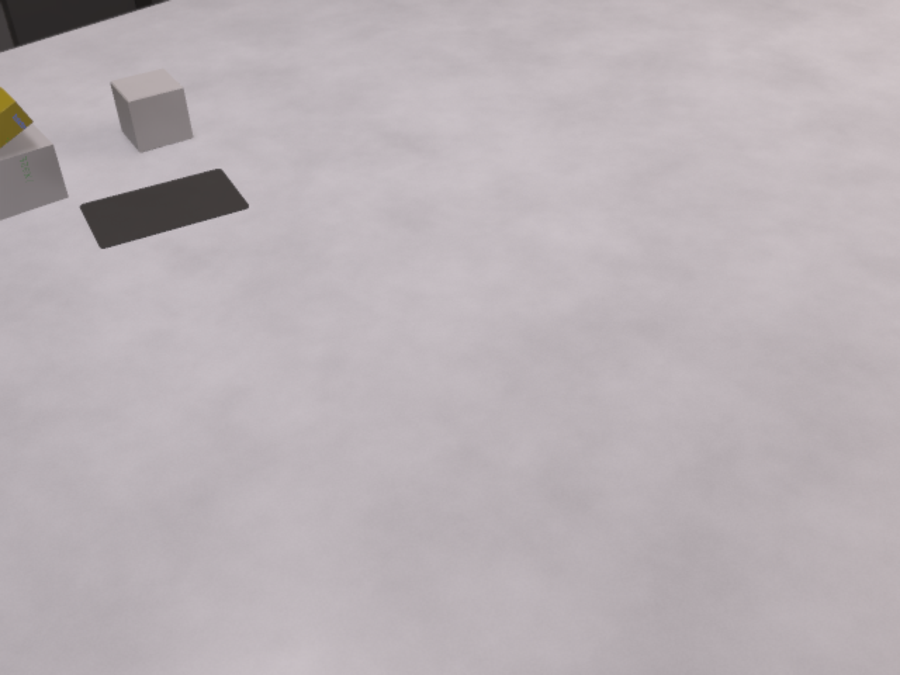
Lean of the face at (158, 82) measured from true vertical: 90°
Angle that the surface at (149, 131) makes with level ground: 90°
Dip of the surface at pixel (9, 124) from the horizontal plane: 90°
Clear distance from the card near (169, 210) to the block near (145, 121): 5 centimeters
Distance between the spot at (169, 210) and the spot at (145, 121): 8 centimeters
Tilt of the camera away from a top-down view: 52°
